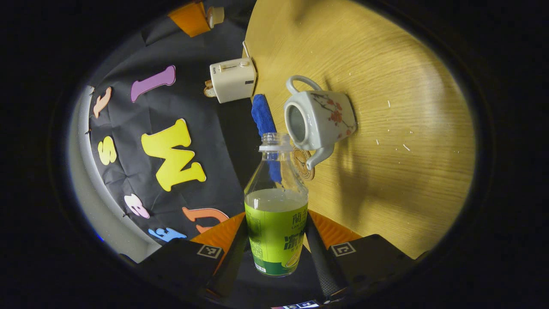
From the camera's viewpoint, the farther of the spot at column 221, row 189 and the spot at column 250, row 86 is the spot at column 221, row 189.
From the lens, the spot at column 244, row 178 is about 23.3 inches away.
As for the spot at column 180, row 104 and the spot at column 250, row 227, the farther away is the spot at column 180, row 104.
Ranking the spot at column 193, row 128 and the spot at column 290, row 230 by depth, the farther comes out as the spot at column 193, row 128.
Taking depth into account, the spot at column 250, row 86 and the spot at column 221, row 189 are 19.9 inches apart.
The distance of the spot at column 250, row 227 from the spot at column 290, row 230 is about 1.4 inches.
